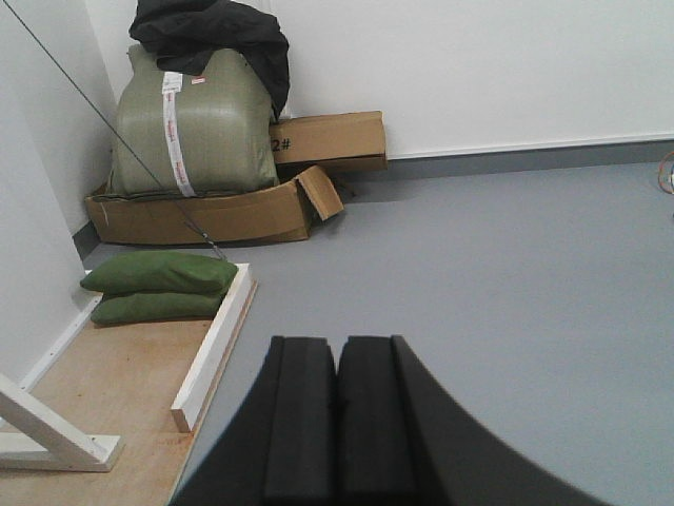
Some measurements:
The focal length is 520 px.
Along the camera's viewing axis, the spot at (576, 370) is 130.1 cm out.
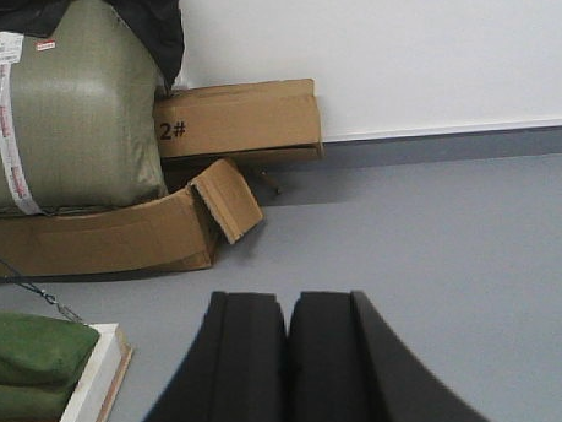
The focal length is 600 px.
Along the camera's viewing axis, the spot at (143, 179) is 155.4 cm out.
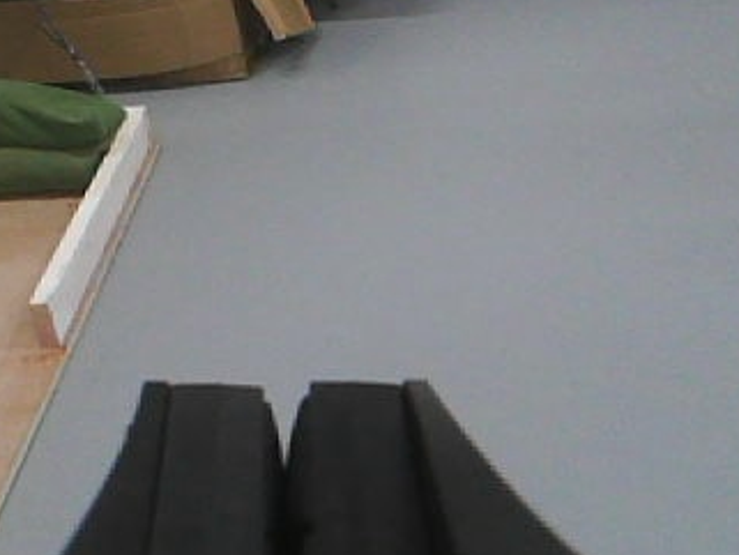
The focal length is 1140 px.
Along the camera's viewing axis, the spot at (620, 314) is 163.7 cm out.
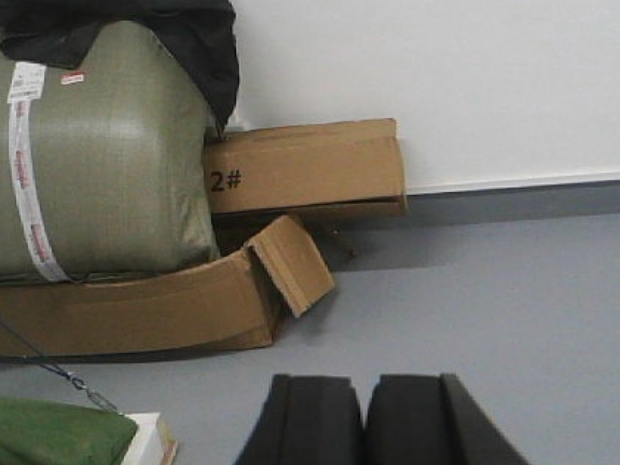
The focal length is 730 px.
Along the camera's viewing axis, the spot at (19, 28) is 167.3 cm out.
